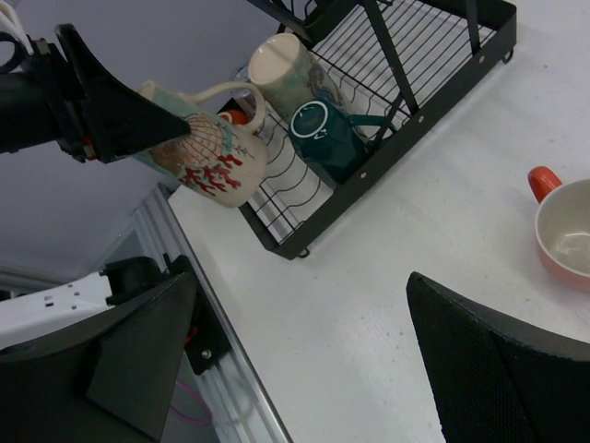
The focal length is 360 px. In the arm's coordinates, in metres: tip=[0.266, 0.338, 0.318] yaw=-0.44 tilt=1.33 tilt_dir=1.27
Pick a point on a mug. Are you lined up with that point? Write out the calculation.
Mug: at (562, 221)
Going straight down, the gripper lands at: (444, 342)
Offset right in the picture ≈ 0.129 m
Offset up in the picture ≈ 0.093 m
Picture right, in the arm's axes = (cos(yaw), sin(yaw)) = (cos(-0.44), sin(-0.44)) = (0.905, -0.426)
Picture up, in the arm's axes = (-sin(yaw), cos(yaw)) = (0.426, 0.905)
Move = offset right × picture right + offset up × picture up = 0.129 × (0.905, -0.426) + 0.093 × (0.426, 0.905) = (0.156, 0.029) m
Target = tip + move = (0.266, 0.338) + (0.156, 0.029) = (0.422, 0.367) m
Length of the move = √(0.156² + 0.029²) = 0.159 m
Lined up (within 0.02 m)? 0.159 ≥ 0.02, so no
